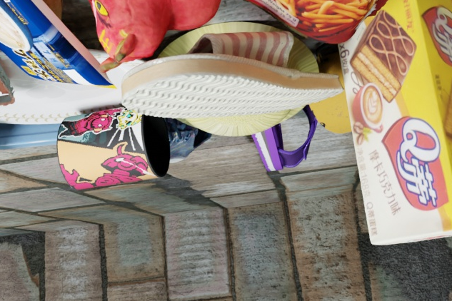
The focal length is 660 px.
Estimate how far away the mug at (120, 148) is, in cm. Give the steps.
Edge pixels: (56, 148), (169, 148)
Real span across the view ~ 12.6 cm
Apparent span = 169 - 56 = 113 px
Distance = focal length * real span / apparent span = 660 * 12.6 / 113 = 73.6 cm
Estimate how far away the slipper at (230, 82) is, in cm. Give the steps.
Edge pixels: (120, 85), (340, 85)
Real span across the view ~ 19.3 cm
Apparent span = 340 - 120 = 220 px
Distance = focal length * real span / apparent span = 660 * 19.3 / 220 = 57.9 cm
